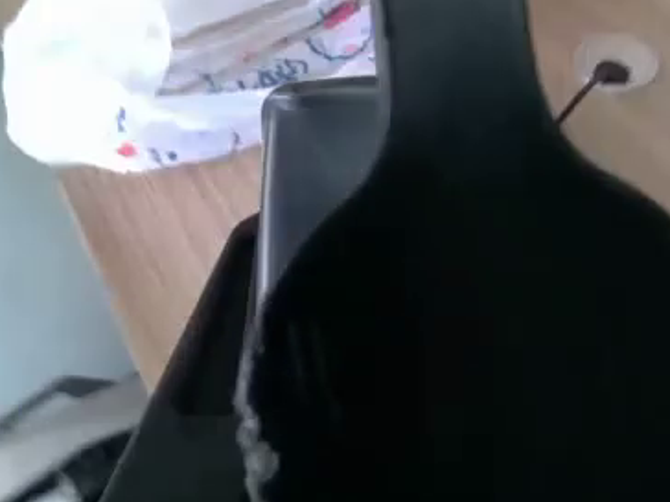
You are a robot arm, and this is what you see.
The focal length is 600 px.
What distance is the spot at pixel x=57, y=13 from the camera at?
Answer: 37.4 cm
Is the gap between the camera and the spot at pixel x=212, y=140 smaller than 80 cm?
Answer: yes
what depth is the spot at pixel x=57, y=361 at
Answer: 113.4 cm
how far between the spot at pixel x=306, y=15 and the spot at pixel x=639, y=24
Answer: 27.2 cm
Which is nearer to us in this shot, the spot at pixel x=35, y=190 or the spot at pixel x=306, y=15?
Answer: the spot at pixel x=306, y=15
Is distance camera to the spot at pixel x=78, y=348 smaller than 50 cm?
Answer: no
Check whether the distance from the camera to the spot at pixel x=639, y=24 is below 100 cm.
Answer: yes
